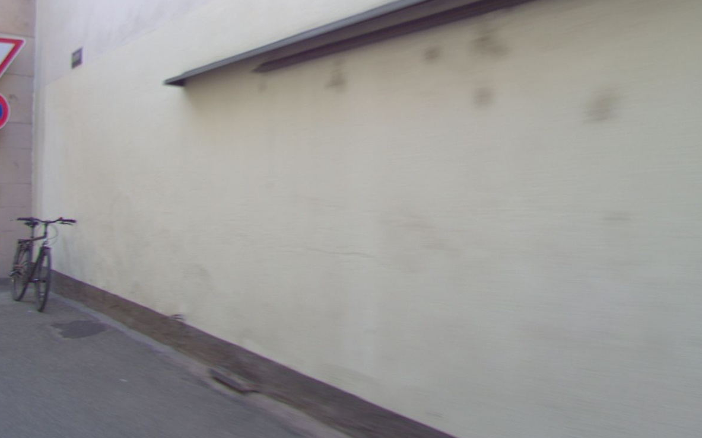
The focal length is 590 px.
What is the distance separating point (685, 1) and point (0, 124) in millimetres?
9503

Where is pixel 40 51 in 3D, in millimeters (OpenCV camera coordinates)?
(-4674, -2507, 9446)

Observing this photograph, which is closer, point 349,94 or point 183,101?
point 349,94

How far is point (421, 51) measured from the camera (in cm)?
290

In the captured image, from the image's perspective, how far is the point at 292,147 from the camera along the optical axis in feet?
12.7

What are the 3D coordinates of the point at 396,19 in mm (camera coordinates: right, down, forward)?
(242, -1024, 3033)

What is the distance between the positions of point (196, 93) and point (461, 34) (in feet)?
9.55

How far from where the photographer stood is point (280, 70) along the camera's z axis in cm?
394

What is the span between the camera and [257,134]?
4.21m

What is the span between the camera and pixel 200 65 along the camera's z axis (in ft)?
15.9

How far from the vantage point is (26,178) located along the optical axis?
32.0 feet

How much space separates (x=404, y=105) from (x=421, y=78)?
0.52 feet

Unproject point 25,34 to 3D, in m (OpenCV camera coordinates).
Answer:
(-4.85, -2.73, 9.37)

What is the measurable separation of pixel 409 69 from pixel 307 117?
915 millimetres

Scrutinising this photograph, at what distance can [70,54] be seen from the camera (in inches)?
317

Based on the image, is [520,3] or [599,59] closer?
[599,59]

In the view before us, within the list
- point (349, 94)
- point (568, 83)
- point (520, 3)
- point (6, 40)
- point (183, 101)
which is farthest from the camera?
point (6, 40)

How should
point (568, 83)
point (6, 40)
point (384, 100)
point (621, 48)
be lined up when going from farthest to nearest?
point (6, 40) > point (384, 100) > point (568, 83) > point (621, 48)

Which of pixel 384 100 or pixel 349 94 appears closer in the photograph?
pixel 384 100

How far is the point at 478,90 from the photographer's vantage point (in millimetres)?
2602

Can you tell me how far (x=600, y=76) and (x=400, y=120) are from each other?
1.16 metres

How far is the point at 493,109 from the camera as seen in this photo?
2.55 metres

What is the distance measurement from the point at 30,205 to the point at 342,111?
8.02m
